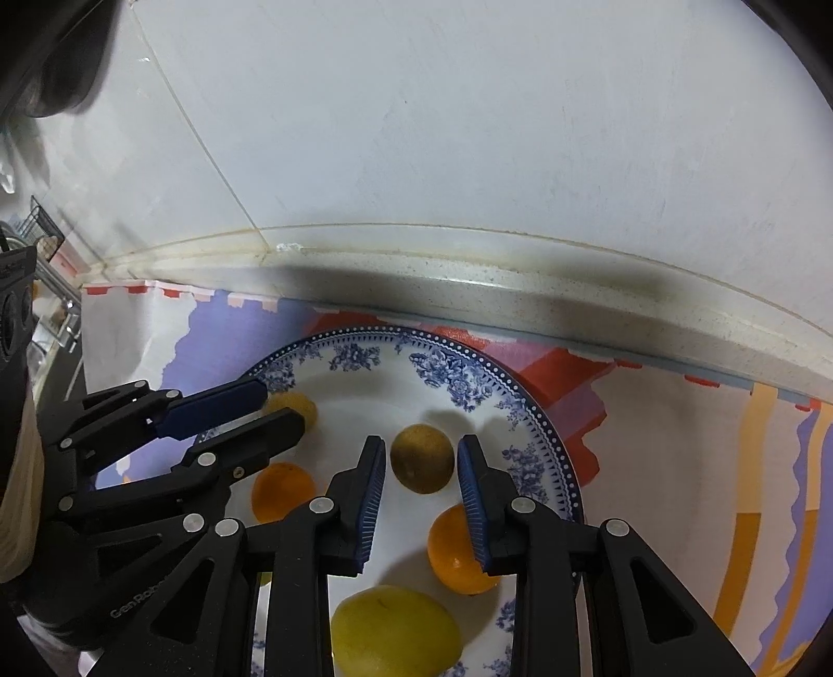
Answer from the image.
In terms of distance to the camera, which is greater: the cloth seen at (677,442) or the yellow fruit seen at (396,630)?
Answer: the cloth
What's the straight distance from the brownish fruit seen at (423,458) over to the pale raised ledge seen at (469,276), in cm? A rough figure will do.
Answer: about 8 cm
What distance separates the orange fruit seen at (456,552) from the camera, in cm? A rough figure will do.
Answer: about 10 cm
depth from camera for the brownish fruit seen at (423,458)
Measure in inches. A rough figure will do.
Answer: about 4 in
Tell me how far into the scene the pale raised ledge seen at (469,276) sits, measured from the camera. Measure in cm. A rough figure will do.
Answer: about 14 cm
